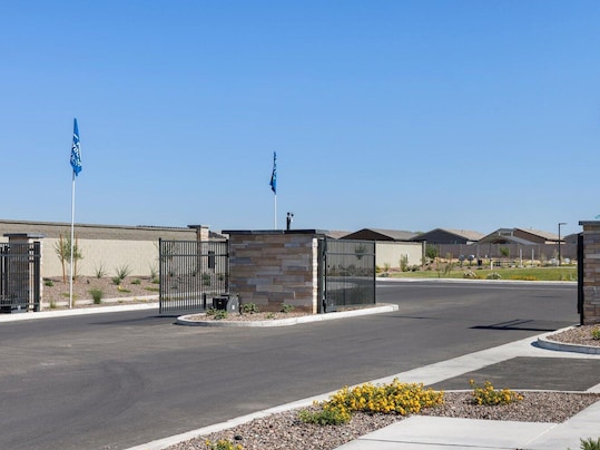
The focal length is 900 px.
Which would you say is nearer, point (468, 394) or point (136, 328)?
point (468, 394)

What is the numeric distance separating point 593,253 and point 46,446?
53.1 feet

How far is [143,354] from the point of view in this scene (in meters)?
17.5

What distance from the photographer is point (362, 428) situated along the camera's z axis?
9782 millimetres

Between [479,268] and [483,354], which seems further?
[479,268]

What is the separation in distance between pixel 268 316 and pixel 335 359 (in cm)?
917

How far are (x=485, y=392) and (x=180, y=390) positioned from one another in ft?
14.5

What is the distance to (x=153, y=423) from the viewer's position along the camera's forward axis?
10.4 meters

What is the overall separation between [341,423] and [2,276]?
2321cm

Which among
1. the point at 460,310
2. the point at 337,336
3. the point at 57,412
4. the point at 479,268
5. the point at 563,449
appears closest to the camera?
the point at 563,449

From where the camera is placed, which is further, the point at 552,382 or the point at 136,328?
the point at 136,328

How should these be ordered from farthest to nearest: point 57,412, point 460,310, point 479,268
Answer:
point 479,268
point 460,310
point 57,412

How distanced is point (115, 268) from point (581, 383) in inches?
1482

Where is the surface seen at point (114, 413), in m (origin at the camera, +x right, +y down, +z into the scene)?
(-2.30, 2.34, 11.09)

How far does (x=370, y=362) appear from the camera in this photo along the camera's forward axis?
53.4 ft

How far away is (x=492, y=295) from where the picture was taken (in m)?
39.4

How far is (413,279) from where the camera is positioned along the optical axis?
59.7 metres

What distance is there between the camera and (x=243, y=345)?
19319mm

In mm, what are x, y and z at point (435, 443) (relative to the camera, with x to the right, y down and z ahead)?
(1339, 2158, 8879)

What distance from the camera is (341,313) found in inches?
1101

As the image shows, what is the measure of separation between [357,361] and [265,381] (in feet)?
9.94

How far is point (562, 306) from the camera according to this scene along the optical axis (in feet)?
104

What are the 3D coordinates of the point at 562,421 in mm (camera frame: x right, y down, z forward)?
(2900, 2170, 9966)
